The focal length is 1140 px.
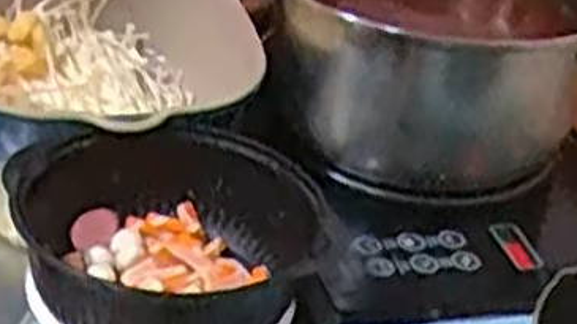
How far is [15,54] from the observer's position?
876 mm

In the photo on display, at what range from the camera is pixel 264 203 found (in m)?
0.793

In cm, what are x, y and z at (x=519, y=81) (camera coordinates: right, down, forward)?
(17.3, -6.0, 89.1)

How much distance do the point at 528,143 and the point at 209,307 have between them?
14.07 inches

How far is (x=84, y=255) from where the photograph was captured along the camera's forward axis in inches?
29.52

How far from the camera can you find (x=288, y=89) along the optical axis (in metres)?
0.899

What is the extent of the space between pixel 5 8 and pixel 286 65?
9.33 inches

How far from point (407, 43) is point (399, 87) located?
3.6 cm

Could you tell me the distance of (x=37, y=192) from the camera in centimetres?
75.0

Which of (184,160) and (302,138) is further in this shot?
(302,138)

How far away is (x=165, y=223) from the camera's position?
2.590 feet

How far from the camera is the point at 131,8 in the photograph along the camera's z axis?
980 mm

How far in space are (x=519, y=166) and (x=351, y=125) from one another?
0.135 meters

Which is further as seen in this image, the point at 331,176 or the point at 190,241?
the point at 331,176

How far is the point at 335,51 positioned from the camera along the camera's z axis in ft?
2.881

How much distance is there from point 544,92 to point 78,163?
36.1 cm

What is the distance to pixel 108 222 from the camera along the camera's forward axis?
30.46 inches

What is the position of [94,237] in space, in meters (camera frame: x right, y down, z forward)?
(-0.133, 0.052, 0.774)

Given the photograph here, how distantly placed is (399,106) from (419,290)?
0.512 ft

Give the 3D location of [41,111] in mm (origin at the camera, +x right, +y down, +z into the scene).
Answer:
(-174, -36, 797)
